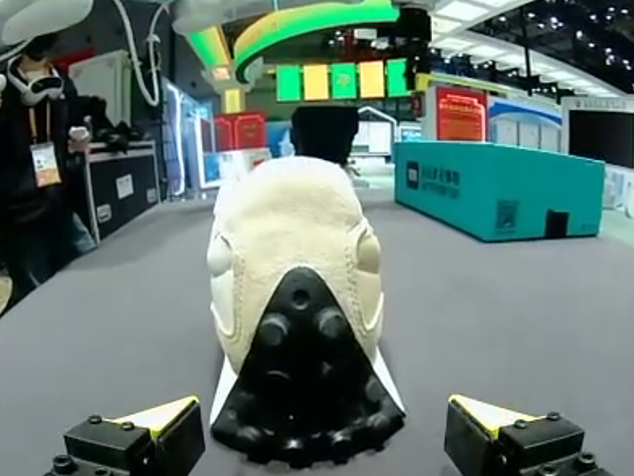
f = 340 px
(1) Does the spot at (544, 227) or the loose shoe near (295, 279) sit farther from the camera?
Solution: The spot at (544, 227).
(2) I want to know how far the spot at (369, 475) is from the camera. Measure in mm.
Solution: 117 mm.
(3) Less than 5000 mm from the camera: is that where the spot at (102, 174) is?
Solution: Yes.
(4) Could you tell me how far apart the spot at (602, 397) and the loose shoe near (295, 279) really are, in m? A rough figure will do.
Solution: 0.19 m.
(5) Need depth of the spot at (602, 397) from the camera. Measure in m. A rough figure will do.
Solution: 0.13 m.
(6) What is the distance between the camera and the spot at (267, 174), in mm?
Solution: 134 mm.
